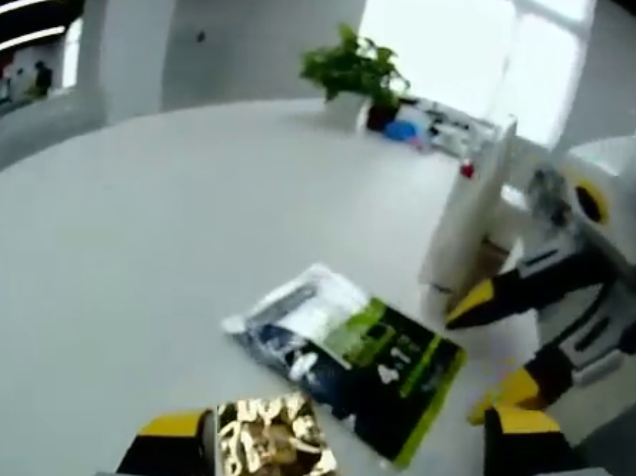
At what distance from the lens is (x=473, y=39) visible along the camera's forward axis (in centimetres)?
167.3

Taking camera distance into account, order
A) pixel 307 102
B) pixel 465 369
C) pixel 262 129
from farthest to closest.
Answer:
pixel 307 102 > pixel 262 129 > pixel 465 369

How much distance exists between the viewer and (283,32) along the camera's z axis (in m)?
2.191

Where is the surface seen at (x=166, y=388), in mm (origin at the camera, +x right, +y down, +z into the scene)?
(-99, 91, 160)

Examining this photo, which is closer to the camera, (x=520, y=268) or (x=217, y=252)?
(x=520, y=268)

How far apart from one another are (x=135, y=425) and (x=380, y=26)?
2.582 m

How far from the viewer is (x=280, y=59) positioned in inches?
91.24

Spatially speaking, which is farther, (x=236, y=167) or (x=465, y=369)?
(x=236, y=167)

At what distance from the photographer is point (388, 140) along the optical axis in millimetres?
933

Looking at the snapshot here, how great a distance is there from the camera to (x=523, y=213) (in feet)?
0.669

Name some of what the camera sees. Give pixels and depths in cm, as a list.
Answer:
- gold sachet [270,448]: 14.0 cm
- tall white tube [466,223]: 20.9 cm
- round white table [109,245]: 27.1 cm
- potted plant [352,69]: 91.0 cm

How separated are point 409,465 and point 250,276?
19.8 cm

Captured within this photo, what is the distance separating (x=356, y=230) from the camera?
36.9 cm

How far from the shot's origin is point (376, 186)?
1.715ft

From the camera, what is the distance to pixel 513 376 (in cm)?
12.9

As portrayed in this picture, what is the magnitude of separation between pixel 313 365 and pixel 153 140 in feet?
2.110

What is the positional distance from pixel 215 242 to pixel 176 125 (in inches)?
24.93

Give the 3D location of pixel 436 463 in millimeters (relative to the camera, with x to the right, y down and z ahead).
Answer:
(72, 136, 138)
